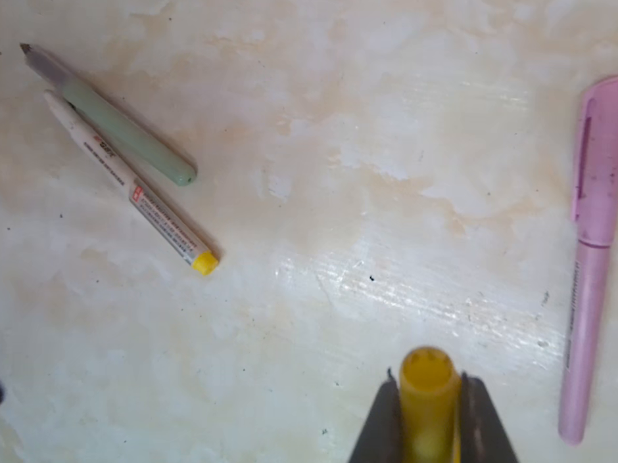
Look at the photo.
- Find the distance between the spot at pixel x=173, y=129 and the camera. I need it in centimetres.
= 24.4
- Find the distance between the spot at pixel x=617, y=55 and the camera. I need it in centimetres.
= 13.2
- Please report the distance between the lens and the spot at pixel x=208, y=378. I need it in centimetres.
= 27.4
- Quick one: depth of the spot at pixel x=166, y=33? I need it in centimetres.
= 23.2
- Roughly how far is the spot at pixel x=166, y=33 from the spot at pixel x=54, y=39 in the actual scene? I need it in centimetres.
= 7.4
